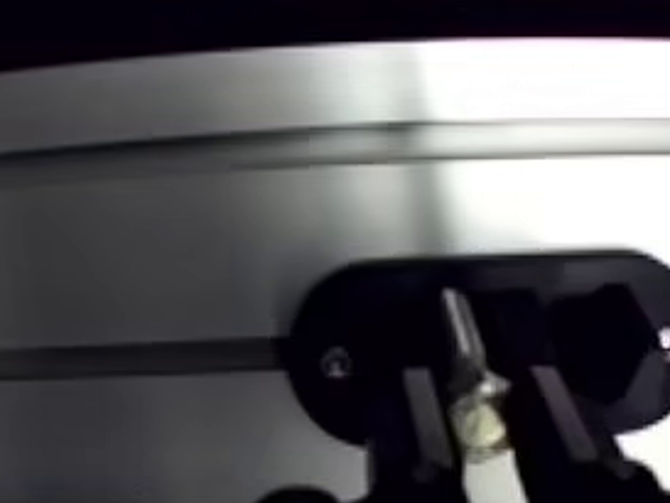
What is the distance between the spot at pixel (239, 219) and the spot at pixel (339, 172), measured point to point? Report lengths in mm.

27 mm.

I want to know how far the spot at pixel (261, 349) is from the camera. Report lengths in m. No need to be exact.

0.23 m.

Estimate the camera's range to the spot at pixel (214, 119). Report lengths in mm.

221 mm.

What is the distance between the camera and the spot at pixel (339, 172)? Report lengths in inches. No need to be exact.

9 in.

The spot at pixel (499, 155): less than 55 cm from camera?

Yes.

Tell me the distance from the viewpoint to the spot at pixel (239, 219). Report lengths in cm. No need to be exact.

23 cm.

